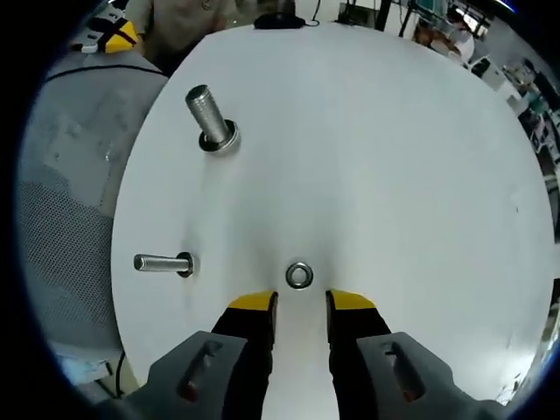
Operator: camera to the white table at pixel (394, 157) distance pls
1) 1.9 in
2) 3.4 in
3) 6.1 in
4) 10.9 in
Robot: 3)
Operator: Based on this photo, what's the distance between the surface at (438, 189) and the white table at pixel (394, 157)?
1) 1.5 in
2) 0.9 in
3) 2.4 in
Robot: 3)
Operator: Which of the surface at (357, 279) and the surface at (295, 177) is at the front, depth-wise?
1) the surface at (295, 177)
2) the surface at (357, 279)
Robot: 2)
